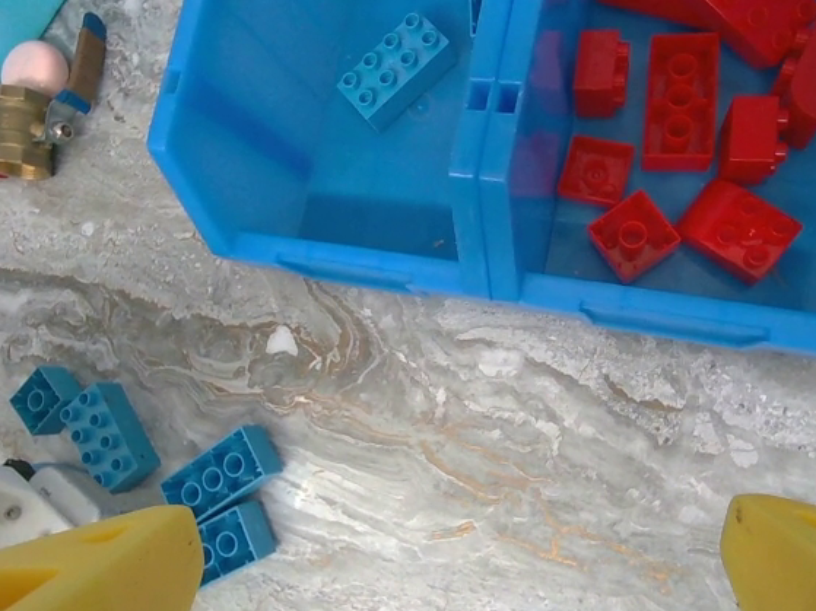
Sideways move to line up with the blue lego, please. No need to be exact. Left: 33 mm
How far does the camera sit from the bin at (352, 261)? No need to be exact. 273 mm
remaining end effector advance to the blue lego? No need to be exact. 284 mm
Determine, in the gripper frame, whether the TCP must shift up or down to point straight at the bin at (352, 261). Down
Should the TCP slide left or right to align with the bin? Left
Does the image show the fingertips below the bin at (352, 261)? Yes
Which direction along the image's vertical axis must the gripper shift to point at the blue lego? Up
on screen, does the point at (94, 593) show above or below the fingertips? Below
